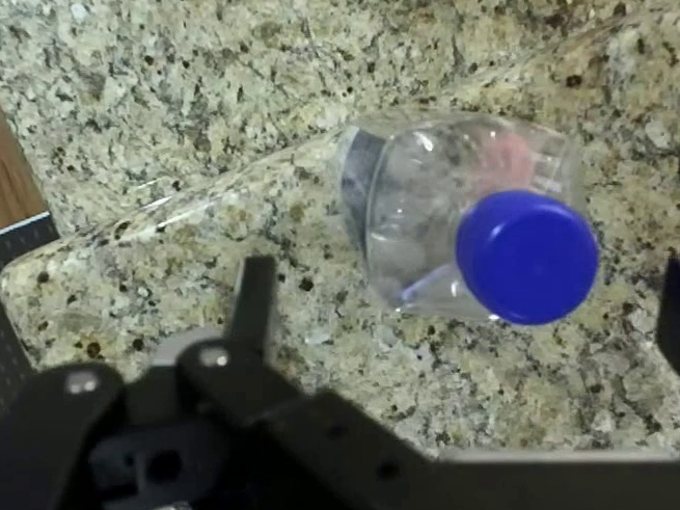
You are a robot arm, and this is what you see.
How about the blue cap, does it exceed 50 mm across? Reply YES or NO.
NO.
